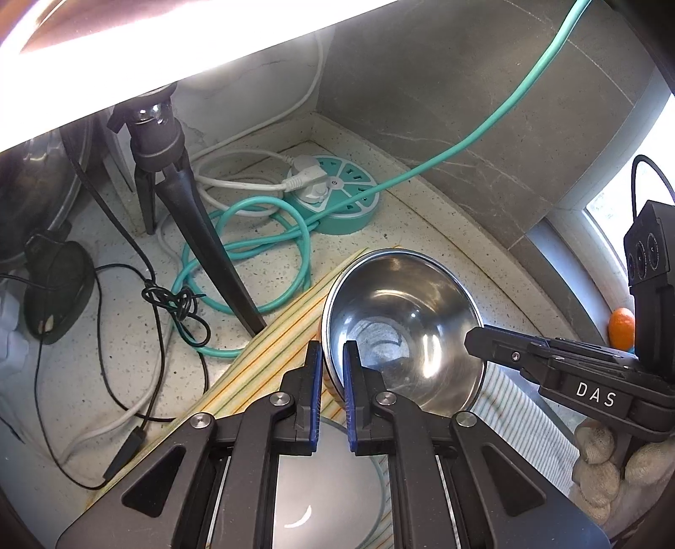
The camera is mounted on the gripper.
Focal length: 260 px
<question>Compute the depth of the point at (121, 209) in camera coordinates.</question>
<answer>~246 mm</answer>
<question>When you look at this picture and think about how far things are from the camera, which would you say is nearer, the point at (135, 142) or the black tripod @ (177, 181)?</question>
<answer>the point at (135, 142)</answer>
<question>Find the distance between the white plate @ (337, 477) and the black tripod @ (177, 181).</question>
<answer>~191 mm</answer>
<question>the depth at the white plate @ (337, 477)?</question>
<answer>~117 mm</answer>
